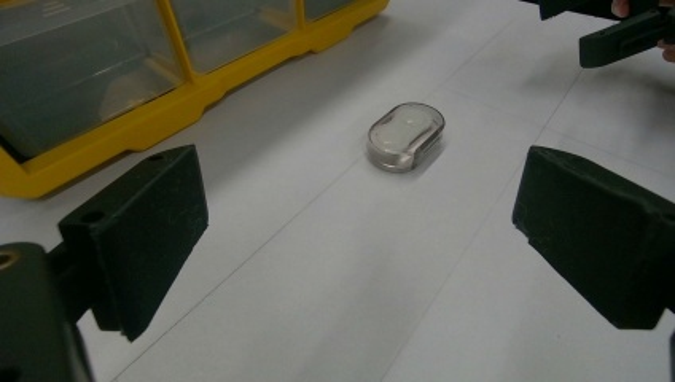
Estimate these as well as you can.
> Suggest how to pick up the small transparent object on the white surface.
Grip it gently by its opposite sides.
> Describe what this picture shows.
A small clear rounded plastic object lies on a white surface between two dark gripper fingers, with a yellow-framed unit with clear compartments at the upper left and part of another dark gripper and a hand at the upper right.
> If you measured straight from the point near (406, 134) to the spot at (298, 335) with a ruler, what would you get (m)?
0.15
